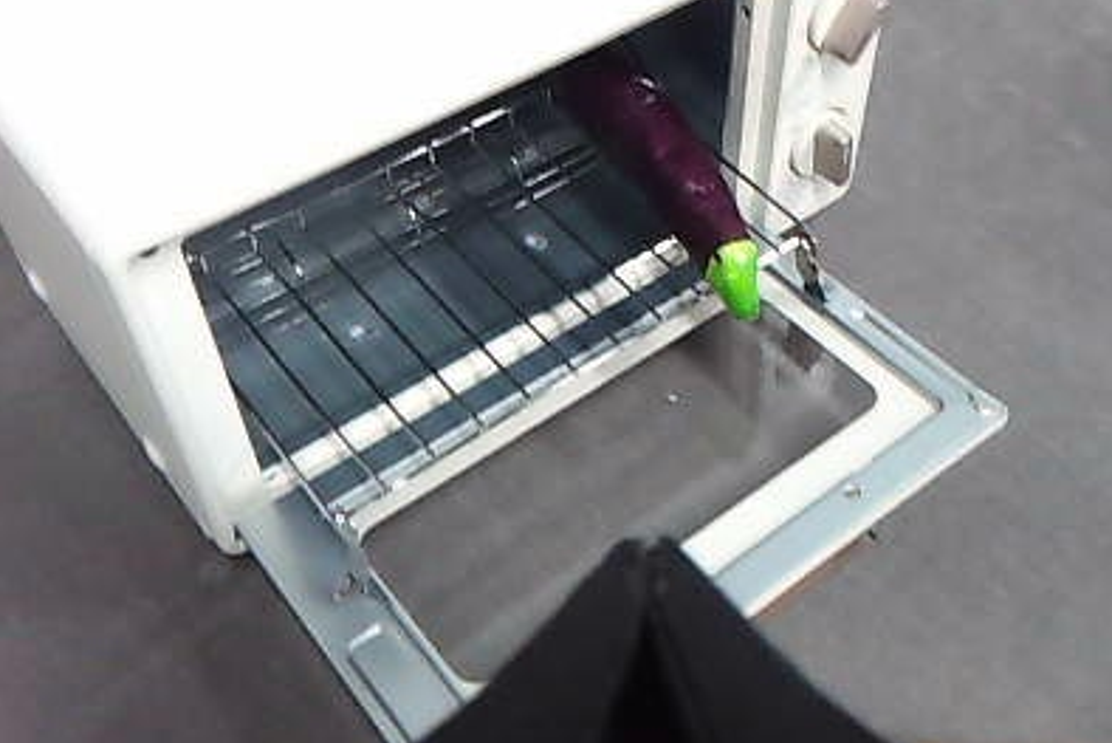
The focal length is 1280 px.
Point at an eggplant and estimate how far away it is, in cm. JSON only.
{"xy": [613, 97], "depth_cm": 58.3}
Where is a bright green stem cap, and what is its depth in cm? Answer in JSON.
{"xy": [732, 272], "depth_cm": 53.9}
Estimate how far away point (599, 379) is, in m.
0.580
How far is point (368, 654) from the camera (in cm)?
48.0
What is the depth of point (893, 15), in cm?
83.5
